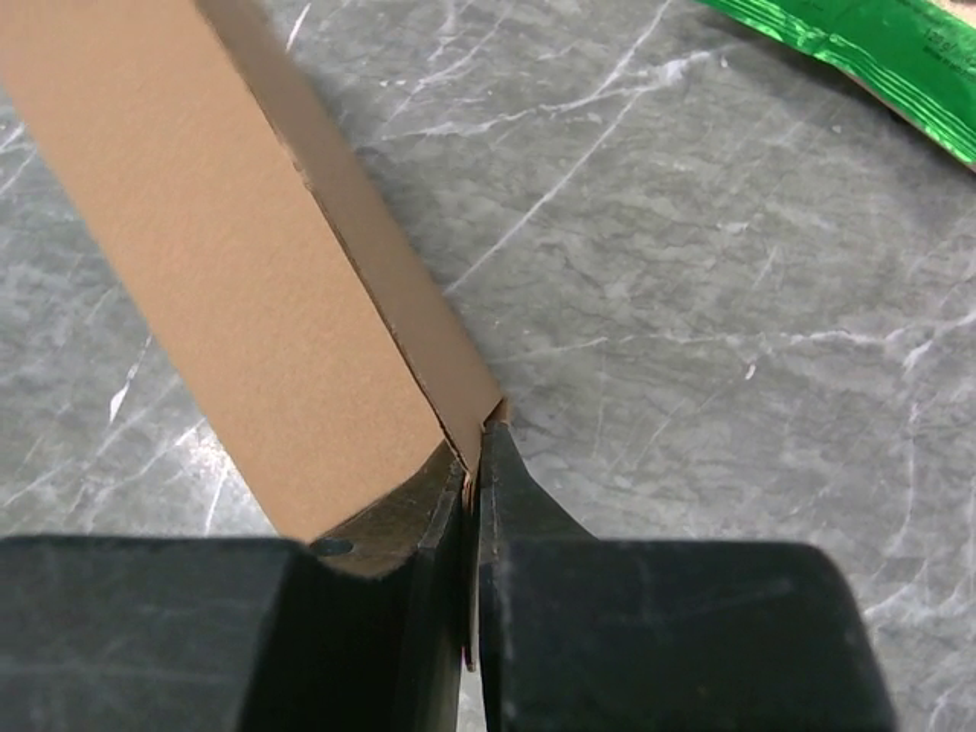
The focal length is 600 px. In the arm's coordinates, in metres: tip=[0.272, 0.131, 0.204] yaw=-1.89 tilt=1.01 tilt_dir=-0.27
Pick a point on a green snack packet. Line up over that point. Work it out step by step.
Green snack packet: at (906, 49)
Going straight down, the gripper lands at: (523, 439)
Gap right in the image ≈ 0.182 m
Gap up in the image ≈ 0.177 m
Image right, in the arm's axes = (cos(yaw), sin(yaw)) = (cos(-1.89), sin(-1.89)) = (-0.314, -0.949)
Image up, in the arm's axes = (-sin(yaw), cos(yaw)) = (0.949, -0.314)
Move = gap right × image right + gap up × image up = 0.182 × (-0.314, -0.949) + 0.177 × (0.949, -0.314) = (0.111, -0.228) m
New position = tip + move = (0.272, 0.131) + (0.111, -0.228) = (0.383, -0.097) m
Distance to move = √(0.111² + (-0.228)²) = 0.254 m
Lined up to begin with (within 0.02 m)? 0.254 ≥ 0.02, so no
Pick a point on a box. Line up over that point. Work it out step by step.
Box: at (316, 343)
Going straight down, the gripper lands at: (523, 439)
Gap right in the image ≈ -0.043 m
Gap up in the image ≈ 0.025 m
Image right, in the arm's axes = (cos(yaw), sin(yaw)) = (cos(-1.89), sin(-1.89)) = (-0.314, -0.949)
Image up, in the arm's axes = (-sin(yaw), cos(yaw)) = (0.949, -0.314)
Move = gap right × image right + gap up × image up = -0.043 × (-0.314, -0.949) + 0.025 × (0.949, -0.314) = (0.037, 0.033) m
New position = tip + move = (0.272, 0.131) + (0.037, 0.033) = (0.309, 0.164) m
Distance to move = √(0.037² + 0.033²) = 0.050 m
Lined up to begin with (within 0.02 m)? 0.050 ≥ 0.02, so no
